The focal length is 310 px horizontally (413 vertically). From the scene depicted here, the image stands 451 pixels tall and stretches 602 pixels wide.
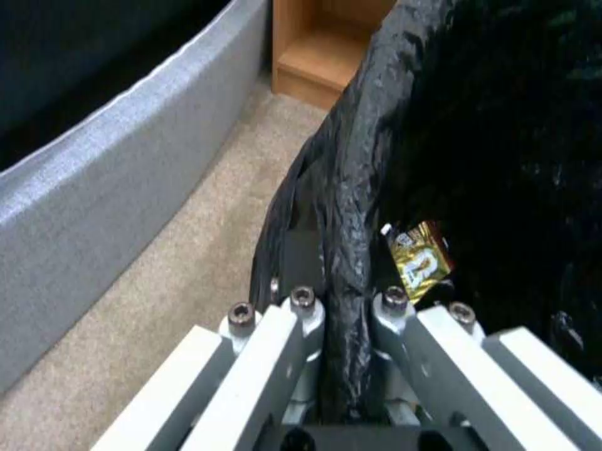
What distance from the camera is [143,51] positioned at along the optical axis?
424mm

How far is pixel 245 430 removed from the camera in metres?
0.060

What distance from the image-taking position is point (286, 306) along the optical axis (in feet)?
0.304

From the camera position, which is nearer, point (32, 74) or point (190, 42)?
point (32, 74)

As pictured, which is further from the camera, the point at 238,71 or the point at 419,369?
the point at 238,71

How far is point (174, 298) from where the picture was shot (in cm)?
46.4

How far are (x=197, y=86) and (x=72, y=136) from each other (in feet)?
0.622

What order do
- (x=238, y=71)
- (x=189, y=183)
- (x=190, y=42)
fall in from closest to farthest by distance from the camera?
(x=190, y=42), (x=189, y=183), (x=238, y=71)

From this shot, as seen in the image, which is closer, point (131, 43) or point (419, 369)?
point (419, 369)

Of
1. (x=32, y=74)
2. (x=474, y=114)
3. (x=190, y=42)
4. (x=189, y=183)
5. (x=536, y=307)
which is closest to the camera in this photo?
(x=474, y=114)

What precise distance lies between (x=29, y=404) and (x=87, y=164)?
0.774ft

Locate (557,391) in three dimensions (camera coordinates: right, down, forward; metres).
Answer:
(0.055, 0.027, 0.065)

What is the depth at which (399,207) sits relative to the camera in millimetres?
266

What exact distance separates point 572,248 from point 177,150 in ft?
1.595

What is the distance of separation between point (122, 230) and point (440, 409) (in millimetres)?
466

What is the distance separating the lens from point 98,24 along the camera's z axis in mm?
360

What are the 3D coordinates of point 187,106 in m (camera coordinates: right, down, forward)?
(-0.178, -0.140, 0.480)

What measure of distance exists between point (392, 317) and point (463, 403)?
0.028 meters

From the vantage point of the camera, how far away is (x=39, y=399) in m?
0.377

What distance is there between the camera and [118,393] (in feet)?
1.275

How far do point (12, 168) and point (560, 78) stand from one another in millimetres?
480

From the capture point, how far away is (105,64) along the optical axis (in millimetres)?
379

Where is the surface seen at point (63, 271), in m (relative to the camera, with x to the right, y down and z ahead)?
(-0.297, 0.044, 0.378)
